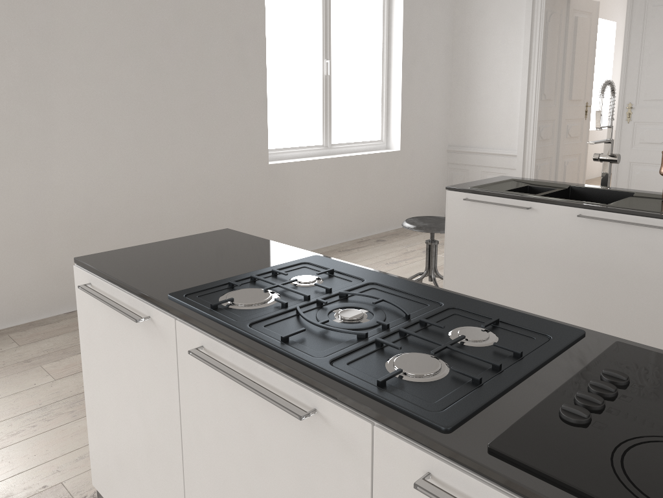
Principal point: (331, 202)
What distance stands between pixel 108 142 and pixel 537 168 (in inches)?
168

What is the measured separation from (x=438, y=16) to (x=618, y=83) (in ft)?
18.0

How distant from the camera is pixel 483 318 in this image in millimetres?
1292

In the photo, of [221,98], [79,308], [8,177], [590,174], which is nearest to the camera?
[79,308]

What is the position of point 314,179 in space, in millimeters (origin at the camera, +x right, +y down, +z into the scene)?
(-149, -215, 5169)

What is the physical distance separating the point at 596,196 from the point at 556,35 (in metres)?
3.39

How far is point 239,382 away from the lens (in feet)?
3.65

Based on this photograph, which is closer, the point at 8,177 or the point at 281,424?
the point at 281,424

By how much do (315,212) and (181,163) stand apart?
4.76 feet

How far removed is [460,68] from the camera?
636 centimetres

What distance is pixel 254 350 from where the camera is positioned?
1.14 meters

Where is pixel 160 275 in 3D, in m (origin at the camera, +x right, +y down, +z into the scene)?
(-0.48, 0.20, 1.61)

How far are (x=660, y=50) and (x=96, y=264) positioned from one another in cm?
557

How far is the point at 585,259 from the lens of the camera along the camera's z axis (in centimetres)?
269

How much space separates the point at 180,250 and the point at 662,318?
205 cm

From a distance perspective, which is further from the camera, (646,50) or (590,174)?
(590,174)

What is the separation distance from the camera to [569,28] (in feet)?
19.9

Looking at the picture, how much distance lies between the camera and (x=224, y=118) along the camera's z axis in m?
4.41

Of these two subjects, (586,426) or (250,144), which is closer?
(586,426)

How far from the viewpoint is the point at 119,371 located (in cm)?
163

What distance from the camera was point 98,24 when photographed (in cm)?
365

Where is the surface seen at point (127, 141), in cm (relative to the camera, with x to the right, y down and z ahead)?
(-138, -42, 389)

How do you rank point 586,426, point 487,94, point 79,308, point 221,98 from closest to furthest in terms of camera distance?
point 586,426 → point 79,308 → point 221,98 → point 487,94
